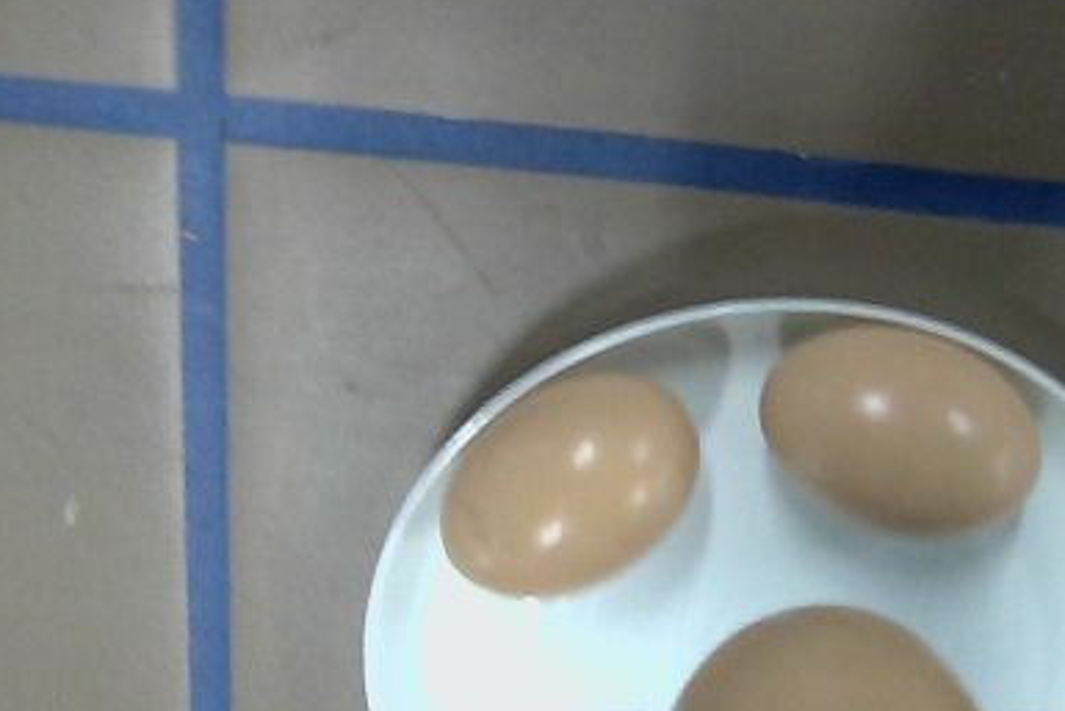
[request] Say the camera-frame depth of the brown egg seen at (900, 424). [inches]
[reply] Approximately 9.8 inches.
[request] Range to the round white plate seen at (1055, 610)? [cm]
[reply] Roughly 29.6 centimetres from the viewpoint.
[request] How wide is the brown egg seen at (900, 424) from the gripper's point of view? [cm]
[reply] Looks like 3.9 centimetres.
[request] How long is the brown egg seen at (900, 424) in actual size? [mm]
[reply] It comes to about 57 millimetres.
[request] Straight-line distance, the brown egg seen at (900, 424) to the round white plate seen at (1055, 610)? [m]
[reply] It comes to 0.078 metres.
